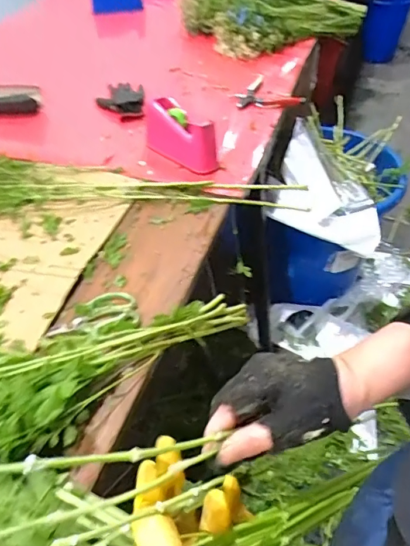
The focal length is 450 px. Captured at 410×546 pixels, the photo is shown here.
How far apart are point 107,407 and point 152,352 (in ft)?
0.338

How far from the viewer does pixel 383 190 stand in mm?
1474

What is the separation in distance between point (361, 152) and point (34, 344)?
1.250 metres

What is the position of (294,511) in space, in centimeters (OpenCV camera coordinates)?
(7.1, 18.8, 35.7)

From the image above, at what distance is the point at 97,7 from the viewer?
200.3 cm

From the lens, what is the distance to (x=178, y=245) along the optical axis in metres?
0.850

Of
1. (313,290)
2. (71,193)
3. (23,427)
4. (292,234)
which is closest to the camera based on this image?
(23,427)

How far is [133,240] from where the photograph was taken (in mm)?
876

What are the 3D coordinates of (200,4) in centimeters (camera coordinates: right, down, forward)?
(-1.7, -98.5, 166.6)

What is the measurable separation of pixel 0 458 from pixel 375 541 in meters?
0.380

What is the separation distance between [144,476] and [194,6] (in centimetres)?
172.7

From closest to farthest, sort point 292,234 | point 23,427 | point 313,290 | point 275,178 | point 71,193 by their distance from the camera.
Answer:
point 23,427 → point 71,193 → point 275,178 → point 292,234 → point 313,290

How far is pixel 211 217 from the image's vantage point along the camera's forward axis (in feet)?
2.995

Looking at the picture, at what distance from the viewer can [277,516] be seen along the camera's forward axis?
350 millimetres

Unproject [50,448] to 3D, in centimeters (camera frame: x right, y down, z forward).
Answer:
(-18.1, 20.6, 52.6)

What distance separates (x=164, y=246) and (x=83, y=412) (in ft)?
1.215

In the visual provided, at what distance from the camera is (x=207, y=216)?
91.7 centimetres

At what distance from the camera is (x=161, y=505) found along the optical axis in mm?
311

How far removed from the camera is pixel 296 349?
1544 millimetres

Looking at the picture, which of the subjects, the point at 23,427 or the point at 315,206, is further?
the point at 315,206

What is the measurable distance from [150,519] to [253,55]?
4.967ft

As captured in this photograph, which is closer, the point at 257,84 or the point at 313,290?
the point at 257,84

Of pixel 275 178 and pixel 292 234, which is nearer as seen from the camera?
pixel 275 178
